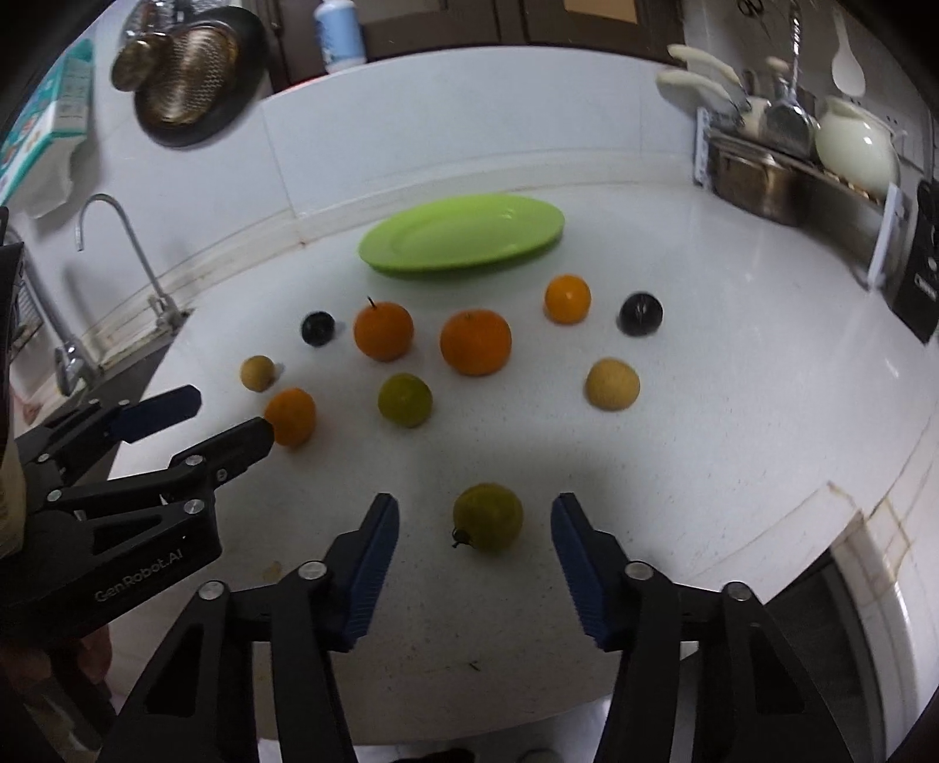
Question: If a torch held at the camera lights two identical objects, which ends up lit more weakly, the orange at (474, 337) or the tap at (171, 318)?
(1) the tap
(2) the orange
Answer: 1

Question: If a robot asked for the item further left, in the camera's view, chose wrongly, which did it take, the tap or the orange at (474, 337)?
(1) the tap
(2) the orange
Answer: 2

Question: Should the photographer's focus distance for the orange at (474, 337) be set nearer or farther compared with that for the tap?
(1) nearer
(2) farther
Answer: 1

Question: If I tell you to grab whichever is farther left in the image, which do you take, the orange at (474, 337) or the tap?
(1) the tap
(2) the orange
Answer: 1

